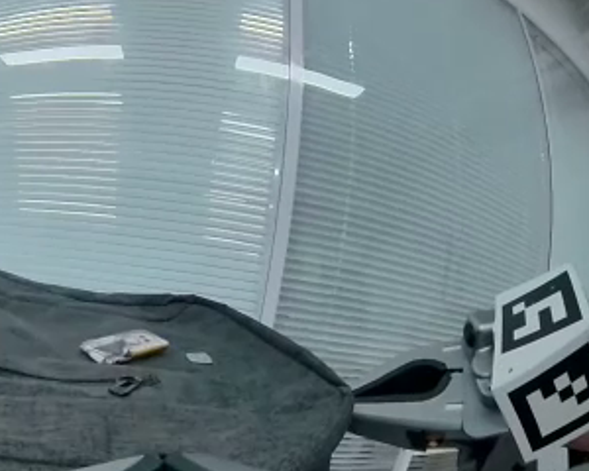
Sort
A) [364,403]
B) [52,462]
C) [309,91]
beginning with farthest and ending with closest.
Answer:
1. [309,91]
2. [364,403]
3. [52,462]

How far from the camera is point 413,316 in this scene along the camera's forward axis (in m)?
0.879

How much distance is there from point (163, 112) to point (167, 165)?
137mm

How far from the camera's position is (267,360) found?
261 millimetres

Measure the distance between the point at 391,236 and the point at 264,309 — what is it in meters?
0.406

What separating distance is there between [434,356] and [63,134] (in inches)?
31.96

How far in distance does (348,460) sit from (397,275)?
1.762 feet

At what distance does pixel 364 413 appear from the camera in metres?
0.210

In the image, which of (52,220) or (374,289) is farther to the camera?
(374,289)

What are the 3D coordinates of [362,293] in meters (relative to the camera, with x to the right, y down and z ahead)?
(0.180, 0.145, 0.815)

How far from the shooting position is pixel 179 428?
10.4 cm

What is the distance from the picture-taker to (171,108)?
0.683 meters

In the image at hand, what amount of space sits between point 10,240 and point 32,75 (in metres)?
0.454

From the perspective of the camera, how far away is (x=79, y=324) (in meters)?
0.221

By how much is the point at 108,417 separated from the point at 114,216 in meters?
0.628

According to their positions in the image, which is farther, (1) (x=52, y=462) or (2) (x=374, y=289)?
(2) (x=374, y=289)

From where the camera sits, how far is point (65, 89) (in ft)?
1.932

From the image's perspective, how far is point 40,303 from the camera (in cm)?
22.7

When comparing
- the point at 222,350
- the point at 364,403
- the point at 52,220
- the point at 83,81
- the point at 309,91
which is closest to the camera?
the point at 364,403

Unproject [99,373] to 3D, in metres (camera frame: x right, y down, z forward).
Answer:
(-0.112, 0.081, 0.136)

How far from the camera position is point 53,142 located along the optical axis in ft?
1.854

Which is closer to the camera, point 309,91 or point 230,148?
point 230,148

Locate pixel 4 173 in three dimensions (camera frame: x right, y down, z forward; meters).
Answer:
(-0.669, -0.207, 0.506)
